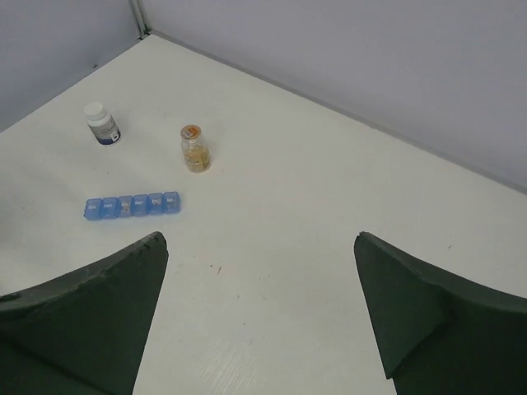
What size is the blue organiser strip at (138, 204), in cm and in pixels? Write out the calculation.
True span ~ 17.2 cm
Edge pixels: (84, 210), (179, 201)
Span in pixels = sqrt((179 - 84)**2 + (210 - 201)**2) = 95 px
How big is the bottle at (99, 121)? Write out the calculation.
True span ~ 9.1 cm
Edge pixels: (89, 104), (113, 143)
Span in pixels = sqrt((113 - 89)**2 + (143 - 104)**2) = 46 px
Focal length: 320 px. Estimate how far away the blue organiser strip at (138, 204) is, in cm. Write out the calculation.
Distance from the camera = focal length * true span / span in pixels = 320 * 17.2 / 95 = 57.9 cm
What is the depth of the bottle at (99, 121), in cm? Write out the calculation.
Distance from the camera = focal length * true span / span in pixels = 320 * 9.1 / 46 = 63.3 cm
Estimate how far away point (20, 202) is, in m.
0.617
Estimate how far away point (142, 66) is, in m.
0.856
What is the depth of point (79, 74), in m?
0.895
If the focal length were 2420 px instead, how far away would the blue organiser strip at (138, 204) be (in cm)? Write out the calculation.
Distance from the camera = focal length * true span / span in pixels = 2420 * 17.2 / 95 = 438.1 cm
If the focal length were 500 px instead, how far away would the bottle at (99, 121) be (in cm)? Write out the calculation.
Distance from the camera = focal length * true span / span in pixels = 500 * 9.1 / 46 = 98.9 cm
